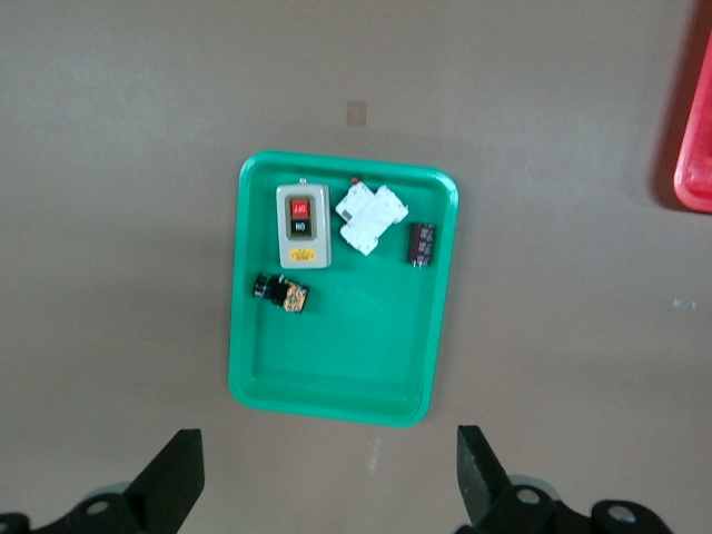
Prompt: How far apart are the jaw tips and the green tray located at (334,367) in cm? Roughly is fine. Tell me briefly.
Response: Close to 42 centimetres.

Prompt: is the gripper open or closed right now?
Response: open

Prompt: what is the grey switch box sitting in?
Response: the green tray

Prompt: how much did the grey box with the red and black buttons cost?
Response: can't tell from the photo

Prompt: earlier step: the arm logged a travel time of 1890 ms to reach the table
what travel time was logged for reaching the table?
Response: 1890 ms

